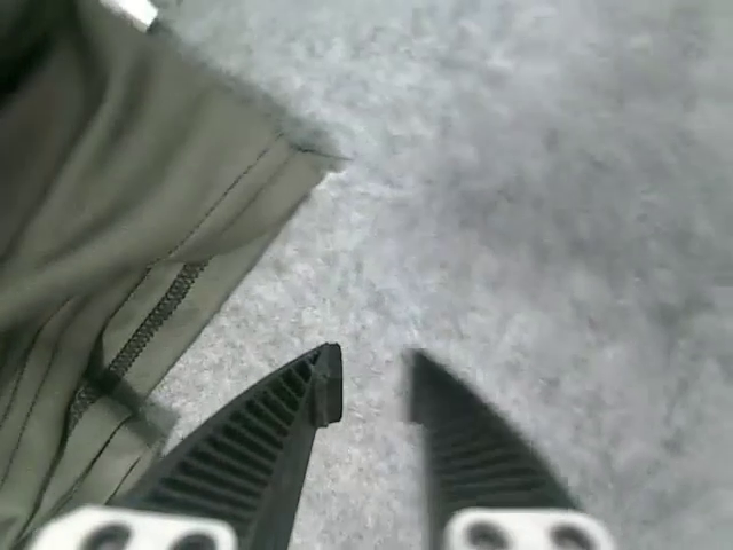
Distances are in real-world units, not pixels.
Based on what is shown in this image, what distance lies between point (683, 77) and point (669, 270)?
65 mm

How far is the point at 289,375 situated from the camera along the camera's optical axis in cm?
11.8

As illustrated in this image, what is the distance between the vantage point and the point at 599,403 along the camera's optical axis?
0.19m

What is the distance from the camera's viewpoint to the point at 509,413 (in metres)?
0.19

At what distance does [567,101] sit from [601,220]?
0.04 meters

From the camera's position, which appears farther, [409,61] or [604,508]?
[604,508]

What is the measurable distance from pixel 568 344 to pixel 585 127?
0.08 metres

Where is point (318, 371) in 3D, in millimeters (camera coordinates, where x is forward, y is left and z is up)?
(119, 14, -22)

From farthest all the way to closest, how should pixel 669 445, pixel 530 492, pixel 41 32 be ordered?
pixel 669 445 > pixel 41 32 > pixel 530 492

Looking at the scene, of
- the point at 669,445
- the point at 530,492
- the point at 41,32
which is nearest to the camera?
the point at 530,492

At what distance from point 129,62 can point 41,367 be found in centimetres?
11.0

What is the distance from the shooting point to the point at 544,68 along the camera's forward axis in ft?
0.56

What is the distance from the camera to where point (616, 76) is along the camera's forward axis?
0.559 feet

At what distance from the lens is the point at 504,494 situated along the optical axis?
82 millimetres

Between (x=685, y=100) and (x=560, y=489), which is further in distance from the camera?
(x=685, y=100)

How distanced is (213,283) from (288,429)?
94mm

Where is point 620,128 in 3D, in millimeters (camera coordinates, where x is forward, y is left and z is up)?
(174, -81, 49)

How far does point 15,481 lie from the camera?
0.638 ft

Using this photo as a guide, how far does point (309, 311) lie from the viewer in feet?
0.60

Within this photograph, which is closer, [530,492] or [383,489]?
[530,492]

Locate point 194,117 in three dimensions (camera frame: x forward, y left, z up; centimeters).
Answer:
(17.1, 6.0, 5.2)

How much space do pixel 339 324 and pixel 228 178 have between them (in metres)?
0.06

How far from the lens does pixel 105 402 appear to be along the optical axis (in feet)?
0.60
